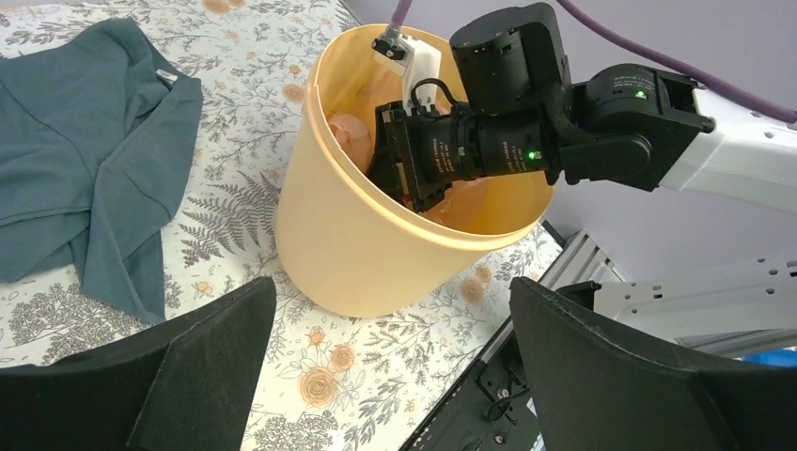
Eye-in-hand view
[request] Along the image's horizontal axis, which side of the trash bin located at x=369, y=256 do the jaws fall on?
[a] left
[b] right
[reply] b
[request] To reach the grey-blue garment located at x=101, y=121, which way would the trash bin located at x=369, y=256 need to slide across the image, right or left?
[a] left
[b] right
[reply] a
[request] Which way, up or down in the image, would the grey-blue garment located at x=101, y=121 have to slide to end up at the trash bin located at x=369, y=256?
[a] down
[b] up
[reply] a
